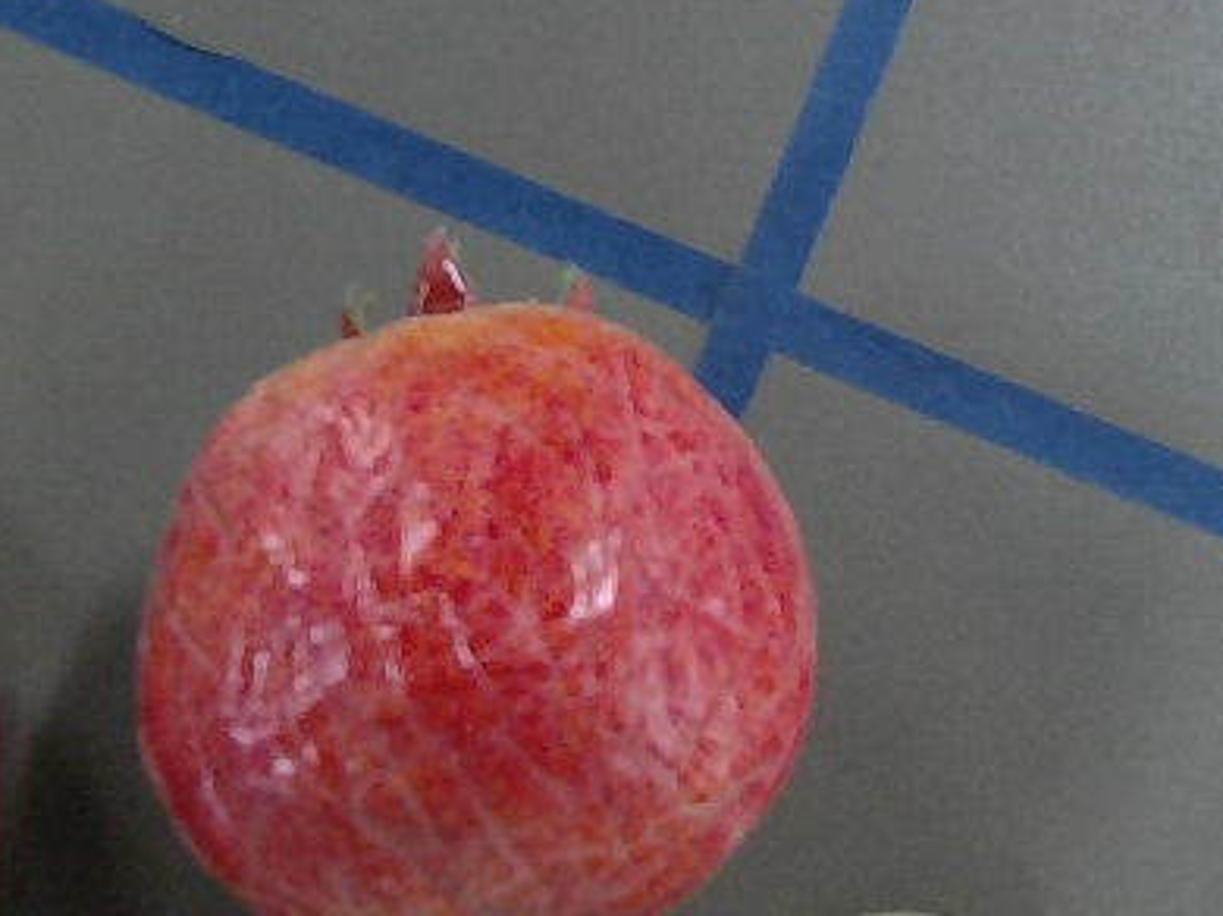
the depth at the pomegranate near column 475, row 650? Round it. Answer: around 14 cm
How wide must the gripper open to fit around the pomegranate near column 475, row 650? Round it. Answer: around 7 cm
